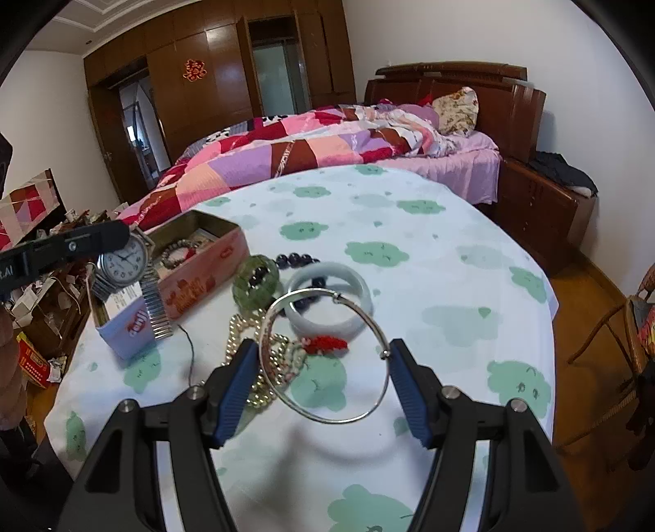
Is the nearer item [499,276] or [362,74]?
[499,276]

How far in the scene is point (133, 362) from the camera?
18.4 centimetres

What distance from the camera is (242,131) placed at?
167.4cm

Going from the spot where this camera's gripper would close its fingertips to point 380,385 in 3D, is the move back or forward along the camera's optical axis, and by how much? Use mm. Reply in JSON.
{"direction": "forward", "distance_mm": 25}

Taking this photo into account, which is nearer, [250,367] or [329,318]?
[250,367]

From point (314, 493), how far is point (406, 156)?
3.922 ft

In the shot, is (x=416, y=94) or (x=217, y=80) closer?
(x=416, y=94)

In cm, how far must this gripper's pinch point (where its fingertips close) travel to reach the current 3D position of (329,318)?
8.2

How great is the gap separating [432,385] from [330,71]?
364.0 cm

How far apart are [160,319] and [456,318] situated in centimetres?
23.3

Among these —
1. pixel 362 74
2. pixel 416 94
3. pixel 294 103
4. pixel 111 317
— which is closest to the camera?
pixel 111 317

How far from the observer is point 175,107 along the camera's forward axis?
2.171 metres

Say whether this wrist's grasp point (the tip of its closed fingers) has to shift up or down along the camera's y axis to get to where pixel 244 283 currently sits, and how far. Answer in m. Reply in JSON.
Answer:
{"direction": "up", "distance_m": 0.032}

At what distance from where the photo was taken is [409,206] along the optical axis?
325 mm

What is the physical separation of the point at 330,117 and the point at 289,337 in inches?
53.44

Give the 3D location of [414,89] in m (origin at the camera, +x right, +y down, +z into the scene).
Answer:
(0.790, -1.585, 1.541)

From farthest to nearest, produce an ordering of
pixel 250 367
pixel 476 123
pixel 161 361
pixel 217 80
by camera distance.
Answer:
pixel 217 80, pixel 476 123, pixel 161 361, pixel 250 367

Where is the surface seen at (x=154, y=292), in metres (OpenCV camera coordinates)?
(-0.126, 0.010, 0.161)

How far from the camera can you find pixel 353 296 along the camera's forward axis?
8.80 inches

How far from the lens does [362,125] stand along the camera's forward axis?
111.1 cm

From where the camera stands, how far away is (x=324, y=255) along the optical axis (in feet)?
0.907

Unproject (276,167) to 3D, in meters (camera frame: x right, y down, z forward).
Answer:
(-0.160, -0.418, 0.869)

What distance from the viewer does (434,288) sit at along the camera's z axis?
8.26 inches

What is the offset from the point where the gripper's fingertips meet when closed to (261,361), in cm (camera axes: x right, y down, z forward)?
(-2.8, 0.2, -1.7)

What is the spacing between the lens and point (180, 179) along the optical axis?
877 mm

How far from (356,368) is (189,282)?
0.589 feet

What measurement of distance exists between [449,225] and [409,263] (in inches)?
3.64
